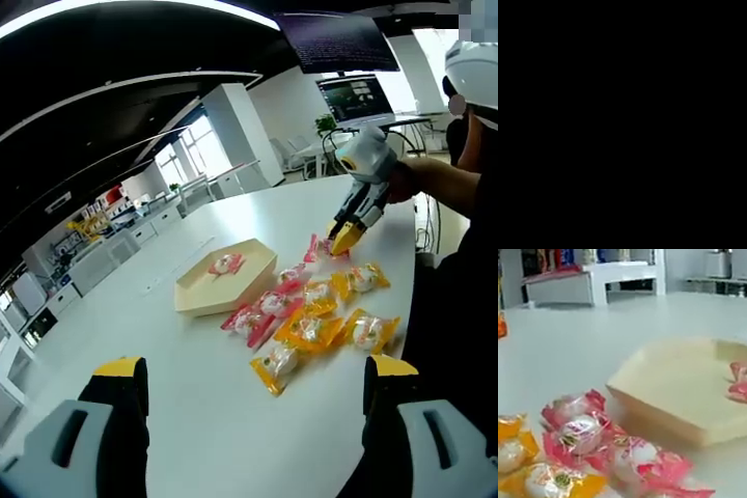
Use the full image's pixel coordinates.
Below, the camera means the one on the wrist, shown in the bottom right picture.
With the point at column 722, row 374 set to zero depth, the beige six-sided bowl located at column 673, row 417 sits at -11.7 centimetres.
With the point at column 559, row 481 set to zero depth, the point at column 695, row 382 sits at 13.5 centimetres.
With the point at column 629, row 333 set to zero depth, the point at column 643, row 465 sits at -39.2 centimetres.
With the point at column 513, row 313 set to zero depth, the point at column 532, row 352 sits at -73.3 centimetres.
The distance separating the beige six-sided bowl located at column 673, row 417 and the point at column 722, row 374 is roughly 14.8 centimetres.
